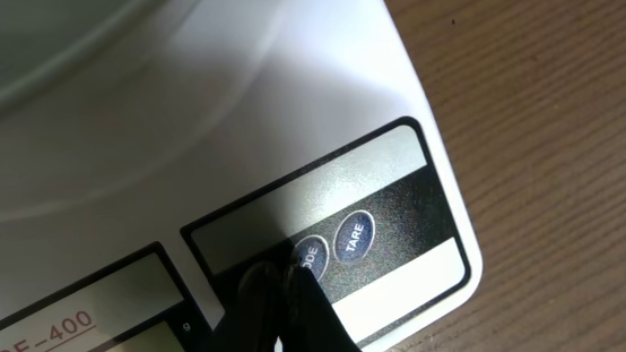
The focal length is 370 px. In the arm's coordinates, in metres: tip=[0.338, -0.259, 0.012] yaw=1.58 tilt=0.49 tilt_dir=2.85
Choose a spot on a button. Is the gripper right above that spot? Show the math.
Button: at (312, 256)
Going straight down, the gripper lands at: (279, 289)
Error right in the image ≈ 0.008 m
Error up in the image ≈ 0.008 m
Image right, in the arm's axes = (cos(yaw), sin(yaw)) = (cos(1.58), sin(1.58)) = (-0.009, 1.000)
Image up, in the arm's axes = (-sin(yaw), cos(yaw)) = (-1.000, -0.009)
Move = error right × image right + error up × image up = 0.008 × (-0.009, 1.000) + 0.008 × (-1.000, -0.009) = (-0.008, 0.008) m
New position = tip + move = (0.338, -0.259) + (-0.008, 0.008) = (0.330, -0.251) m
Length of the move = √((-0.008)² + 0.008²) = 0.011 m
Lined up (within 0.02 m)? 0.011 < 0.02, so yes
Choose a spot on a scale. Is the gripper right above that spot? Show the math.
Scale: at (257, 136)
Going straight down, the gripper lands at: (279, 289)
Error right in the image ≈ -0.008 m
Error up in the image ≈ 0.039 m
Image right, in the arm's axes = (cos(yaw), sin(yaw)) = (cos(1.58), sin(1.58)) = (-0.009, 1.000)
Image up, in the arm's axes = (-sin(yaw), cos(yaw)) = (-1.000, -0.009)
Move = error right × image right + error up × image up = -0.008 × (-0.009, 1.000) + 0.039 × (-1.000, -0.009) = (-0.039, -0.008) m
New position = tip + move = (0.338, -0.259) + (-0.039, -0.008) = (0.299, -0.267) m
Length of the move = √((-0.039)² + (-0.008)²) = 0.040 m
Lined up (within 0.02 m)? 0.040 ≥ 0.02, so no
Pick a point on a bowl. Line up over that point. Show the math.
Bowl: at (32, 24)
Going straight down, the gripper lands at: (279, 289)
Error right in the image ≈ -0.062 m
Error up in the image ≈ 0.066 m
Image right, in the arm's axes = (cos(yaw), sin(yaw)) = (cos(1.58), sin(1.58)) = (-0.009, 1.000)
Image up, in the arm's axes = (-sin(yaw), cos(yaw)) = (-1.000, -0.009)
Move = error right × image right + error up × image up = -0.062 × (-0.009, 1.000) + 0.066 × (-1.000, -0.009) = (-0.065, -0.063) m
New position = tip + move = (0.338, -0.259) + (-0.065, -0.063) = (0.273, -0.322) m
Length of the move = √((-0.065)² + (-0.063)²) = 0.091 m
Lined up already (within 0.02 m)? 0.091 ≥ 0.02, so no
